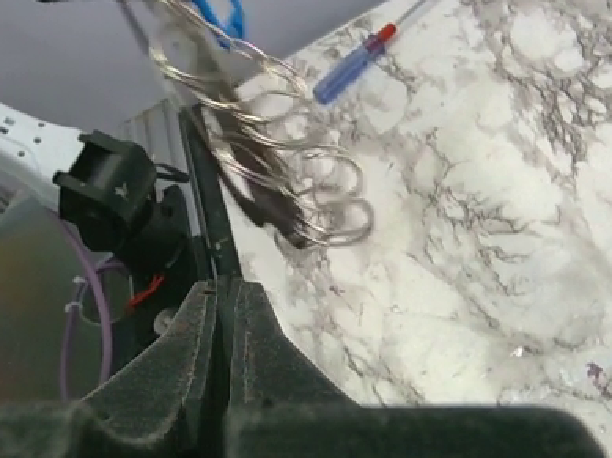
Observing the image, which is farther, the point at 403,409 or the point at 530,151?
the point at 530,151

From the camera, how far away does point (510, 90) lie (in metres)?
0.576

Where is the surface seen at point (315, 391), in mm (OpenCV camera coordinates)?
(1, 21, 82)

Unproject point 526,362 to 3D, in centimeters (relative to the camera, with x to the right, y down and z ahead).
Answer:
(14.4, 8.8, 41.7)

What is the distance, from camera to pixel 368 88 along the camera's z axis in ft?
2.177

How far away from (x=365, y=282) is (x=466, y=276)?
0.081 metres

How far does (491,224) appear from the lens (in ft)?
1.625

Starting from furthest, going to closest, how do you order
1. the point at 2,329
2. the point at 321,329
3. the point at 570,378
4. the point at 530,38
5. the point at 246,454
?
1. the point at 2,329
2. the point at 530,38
3. the point at 321,329
4. the point at 570,378
5. the point at 246,454

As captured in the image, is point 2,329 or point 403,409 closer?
point 403,409

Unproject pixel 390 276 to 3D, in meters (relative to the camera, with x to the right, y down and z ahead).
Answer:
(0.067, 0.038, 0.503)

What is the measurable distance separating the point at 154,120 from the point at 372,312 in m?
0.466

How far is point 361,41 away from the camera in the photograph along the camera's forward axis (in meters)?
0.725

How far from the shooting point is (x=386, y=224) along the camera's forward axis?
21.25 inches

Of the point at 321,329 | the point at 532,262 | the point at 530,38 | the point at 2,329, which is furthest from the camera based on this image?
the point at 2,329

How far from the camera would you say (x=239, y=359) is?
0.094m

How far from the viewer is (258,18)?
0.785 metres

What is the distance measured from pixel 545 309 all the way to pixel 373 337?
123 millimetres

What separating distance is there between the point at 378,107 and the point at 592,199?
240mm

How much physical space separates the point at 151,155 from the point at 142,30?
15.7 cm

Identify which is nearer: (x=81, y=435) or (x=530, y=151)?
(x=81, y=435)

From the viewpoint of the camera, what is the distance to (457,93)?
23.75 inches

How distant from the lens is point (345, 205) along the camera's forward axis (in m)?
0.573

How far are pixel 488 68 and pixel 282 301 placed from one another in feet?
0.993
